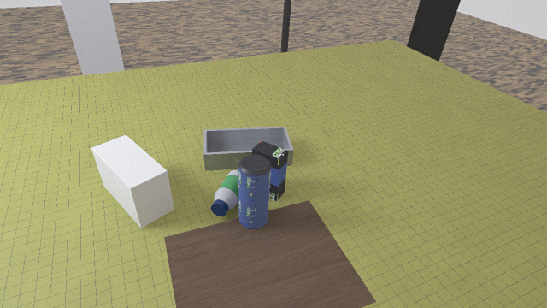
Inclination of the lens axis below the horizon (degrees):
37
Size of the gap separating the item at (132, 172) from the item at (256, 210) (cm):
12
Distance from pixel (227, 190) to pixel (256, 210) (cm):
8
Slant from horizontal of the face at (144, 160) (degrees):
0
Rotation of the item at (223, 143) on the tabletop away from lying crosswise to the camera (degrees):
9
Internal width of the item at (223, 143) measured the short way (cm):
8
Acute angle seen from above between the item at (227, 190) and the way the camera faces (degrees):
16
